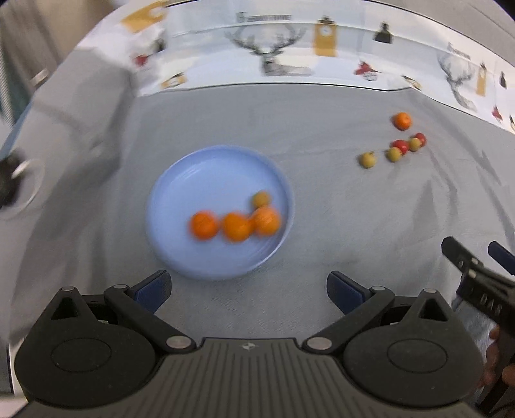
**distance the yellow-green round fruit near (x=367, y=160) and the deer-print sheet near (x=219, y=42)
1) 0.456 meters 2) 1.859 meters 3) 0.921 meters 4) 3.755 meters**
1

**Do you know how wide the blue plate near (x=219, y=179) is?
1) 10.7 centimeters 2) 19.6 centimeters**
2

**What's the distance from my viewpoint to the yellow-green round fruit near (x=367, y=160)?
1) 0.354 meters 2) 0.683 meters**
1

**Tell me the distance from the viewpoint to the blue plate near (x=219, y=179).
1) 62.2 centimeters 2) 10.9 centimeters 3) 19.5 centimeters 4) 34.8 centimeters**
4

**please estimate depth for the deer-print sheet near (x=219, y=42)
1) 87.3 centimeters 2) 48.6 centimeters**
2

